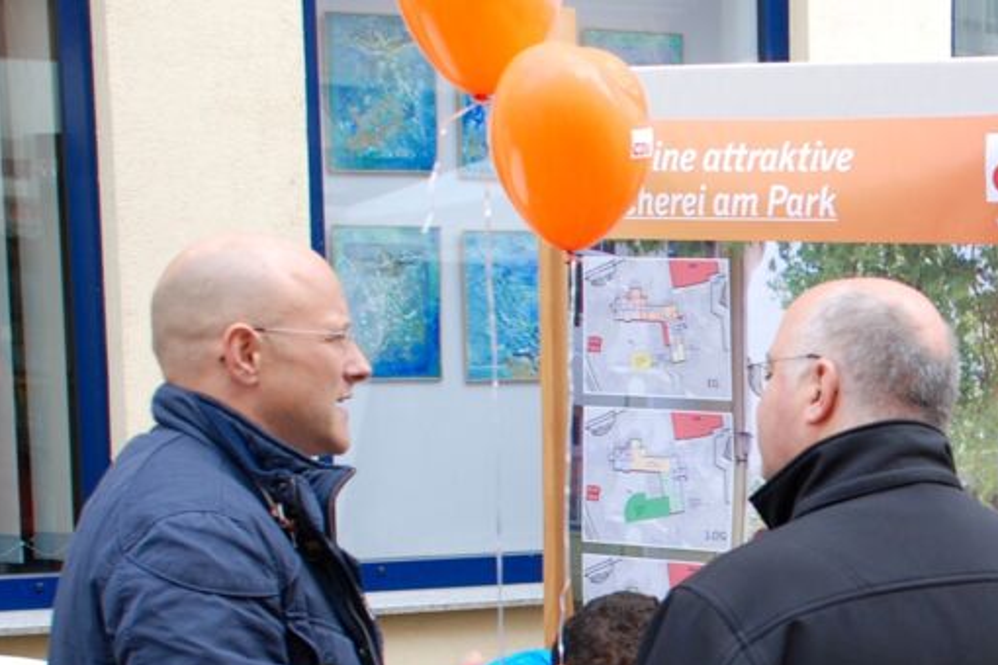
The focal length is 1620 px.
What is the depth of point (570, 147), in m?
2.863
